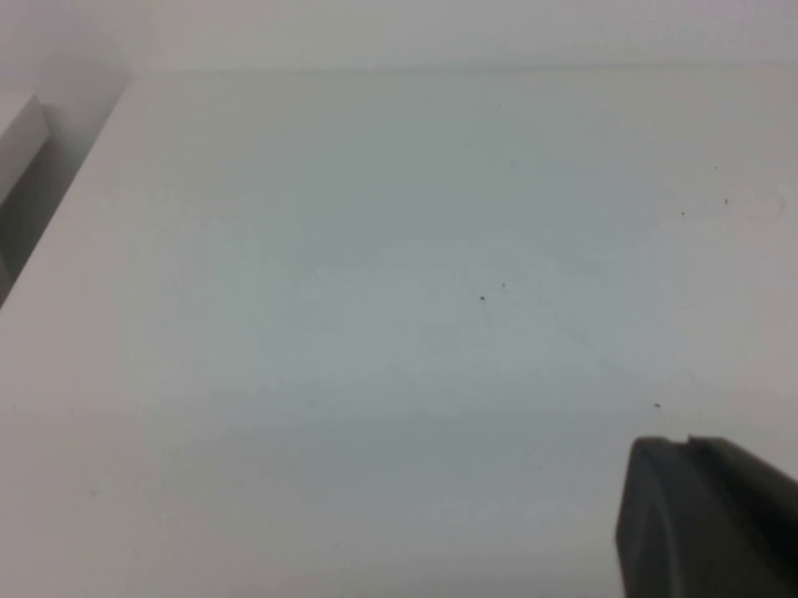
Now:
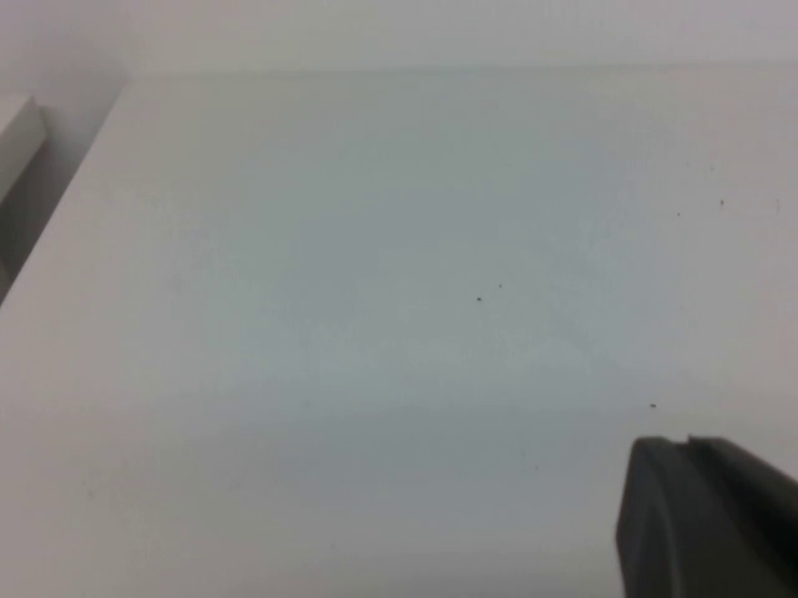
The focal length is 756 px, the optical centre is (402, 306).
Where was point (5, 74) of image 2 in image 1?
[7, 73]
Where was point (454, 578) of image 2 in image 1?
[456, 581]
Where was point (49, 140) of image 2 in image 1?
[52, 138]
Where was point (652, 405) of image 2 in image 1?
[656, 405]
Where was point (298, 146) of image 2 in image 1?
[301, 145]
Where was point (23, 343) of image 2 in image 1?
[24, 343]
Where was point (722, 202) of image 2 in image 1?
[726, 202]
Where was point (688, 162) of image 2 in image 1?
[692, 162]
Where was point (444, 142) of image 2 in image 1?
[447, 142]
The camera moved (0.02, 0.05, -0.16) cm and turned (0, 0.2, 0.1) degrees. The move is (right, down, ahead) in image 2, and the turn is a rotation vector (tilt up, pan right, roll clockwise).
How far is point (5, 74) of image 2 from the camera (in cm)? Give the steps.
In image 1: (7, 73)
Lens distortion: small
Without the rotation = (7, 73) rotated by (0, -0.2, -0.1) degrees = (3, 73)
Disparity in x = 3 − 5 = -2 px, too small to triangulate
Depth by eye ≈ 62.1 cm
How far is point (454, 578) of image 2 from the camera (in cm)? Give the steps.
In image 1: (456, 581)
Lens distortion: small
Without the rotation = (456, 581) rotated by (0, -0.2, -0.1) degrees = (454, 581)
Disparity in y = 581 − 578 = 3 px, too small to triangulate
Depth by eye ≈ 26.9 cm
